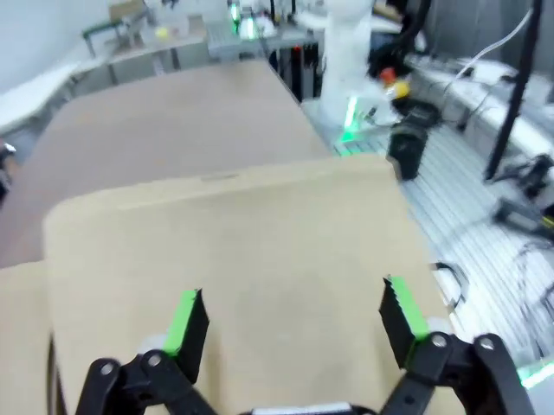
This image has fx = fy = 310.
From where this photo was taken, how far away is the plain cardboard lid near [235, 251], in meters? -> 0.190 m
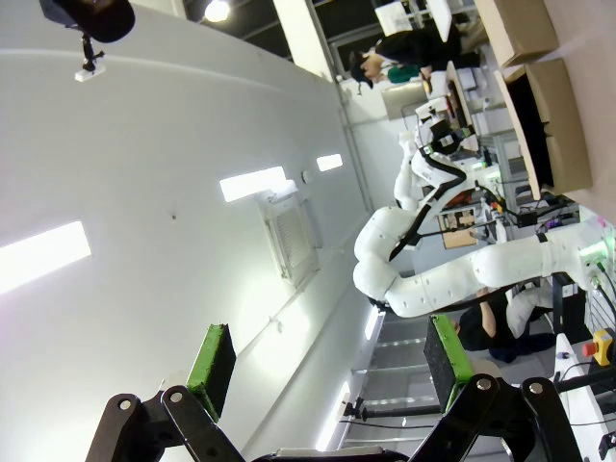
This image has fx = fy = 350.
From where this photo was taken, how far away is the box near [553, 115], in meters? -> 0.479 m
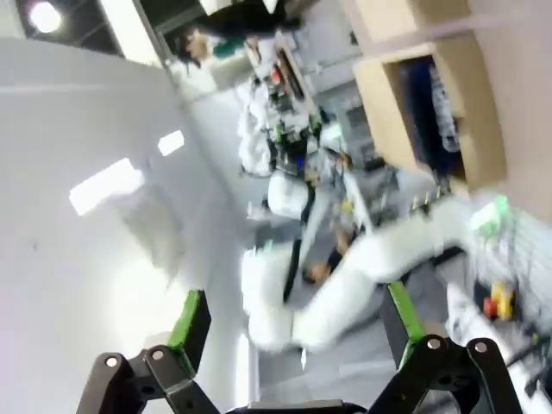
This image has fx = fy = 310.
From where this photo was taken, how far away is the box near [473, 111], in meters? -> 0.360 m
